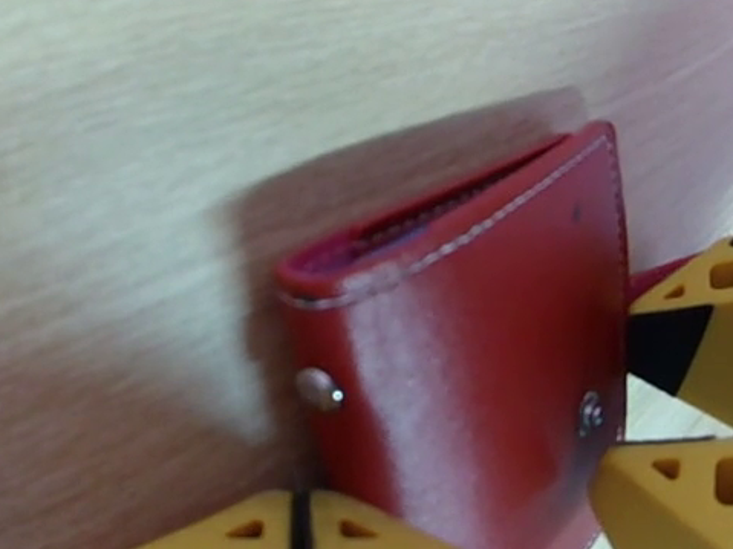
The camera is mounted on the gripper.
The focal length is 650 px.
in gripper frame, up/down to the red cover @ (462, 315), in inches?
1.2 inches up relative to the gripper axis.

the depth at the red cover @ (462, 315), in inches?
Close to 3.3 inches.

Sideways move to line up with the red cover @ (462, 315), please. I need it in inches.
Something like 0.8 inches to the right.

